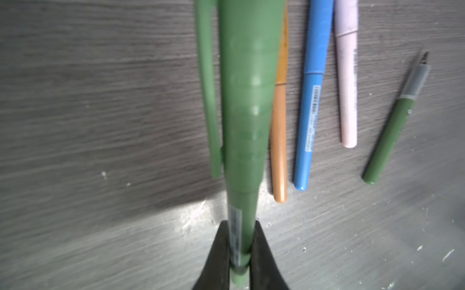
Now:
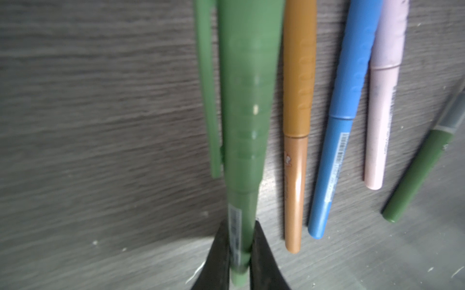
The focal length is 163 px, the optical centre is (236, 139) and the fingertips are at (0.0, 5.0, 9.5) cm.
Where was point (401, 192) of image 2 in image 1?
[377, 156]
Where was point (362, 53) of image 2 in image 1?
[324, 17]
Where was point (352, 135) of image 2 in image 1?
[326, 97]
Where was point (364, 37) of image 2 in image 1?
[324, 4]
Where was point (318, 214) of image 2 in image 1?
[301, 167]
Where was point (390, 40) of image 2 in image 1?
[346, 10]
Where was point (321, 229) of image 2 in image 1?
[305, 180]
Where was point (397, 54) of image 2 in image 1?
[353, 21]
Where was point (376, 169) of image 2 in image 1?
[349, 127]
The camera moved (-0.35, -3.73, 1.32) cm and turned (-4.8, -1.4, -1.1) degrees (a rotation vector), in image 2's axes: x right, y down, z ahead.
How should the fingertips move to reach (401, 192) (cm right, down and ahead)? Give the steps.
In image 1: (377, 156)
Lens distortion: small
Without the rotation = (377, 156) rotated by (4.8, 1.4, 1.1) degrees = (383, 145)
Disparity in y = 145 − 192 = -47 px
Pixels from centre = 145 − 139 = 6 px
Depth = (focal length × move down − pixels from centre × move ahead) ÷ disparity = (163 × (-3.73) − 6 × 1.32) ÷ (-47) = (-607.99 − 7.92) ÷ (-47) = -615.91 ÷ (-47) = 13.1 cm
Right of the camera ≈ 13.3 cm
Down from the camera ≈ 4.1 cm
From the fingertips = (right, down, depth) − fingertips = (13.3, 4.1, 13.1) − (0.0, 5.0, 9.5) = (13.3, -0.9, 3.6) cm
Between the fingers? no
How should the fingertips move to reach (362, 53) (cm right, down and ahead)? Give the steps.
In image 1: (324, 17)
Lens distortion: small, but non-square pixels can throw off triangulation
Estimated depth ≈ 7.9 cm
Right of the camera ≈ 6.1 cm
Down from the camera ≈ -4.0 cm
From the fingertips = (right, down, depth) − fingertips = (6.1, -4.0, 7.9) − (0.0, 5.0, 9.5) = (6.1, -9.0, -1.6) cm
Between the fingers? no
